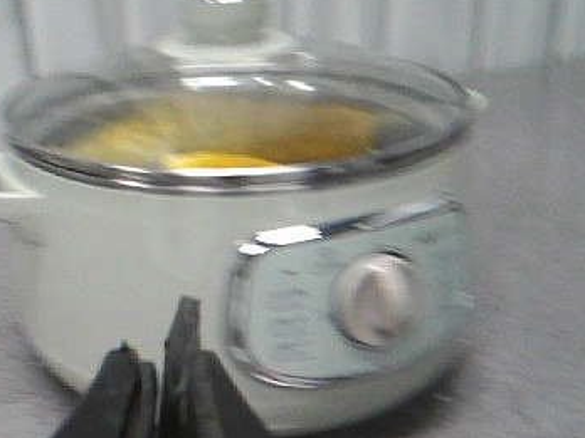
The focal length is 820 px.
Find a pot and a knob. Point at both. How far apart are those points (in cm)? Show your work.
Pot: pixel (258, 172), depth ≈ 32.5 cm
Knob: pixel (377, 289), depth ≈ 33.4 cm
Gap across the image ≈ 6.8 cm
Depth gap = 33.4 - 32.5 = 0.9 cm
Straight-line distance = √(gap across the image² + depth gap²) = √(6.8² + 0.9²) = 6.9 cm
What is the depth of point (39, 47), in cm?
81.7
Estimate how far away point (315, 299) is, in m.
0.334
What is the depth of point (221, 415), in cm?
9.8
